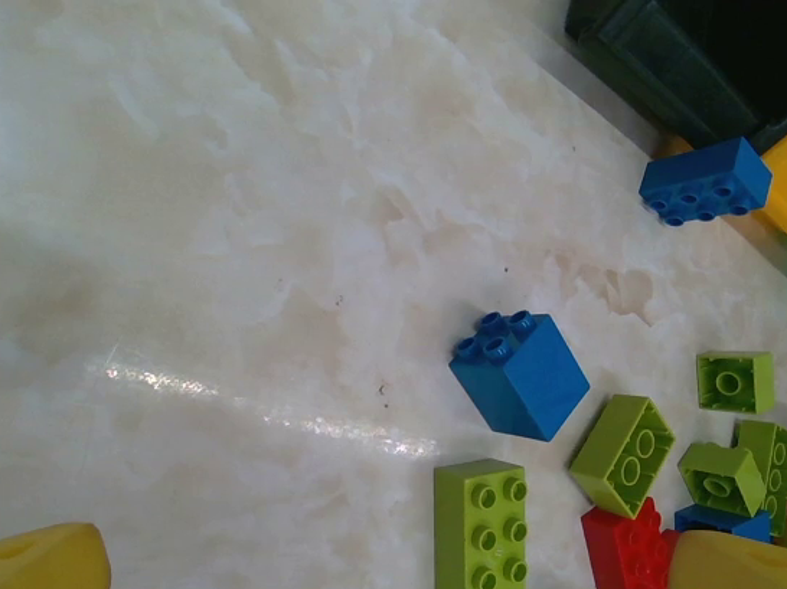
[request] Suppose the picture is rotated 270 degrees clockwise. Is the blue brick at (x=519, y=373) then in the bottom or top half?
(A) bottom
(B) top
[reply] B
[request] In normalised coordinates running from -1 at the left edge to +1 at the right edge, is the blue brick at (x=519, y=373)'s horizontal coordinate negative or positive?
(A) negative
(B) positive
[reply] B
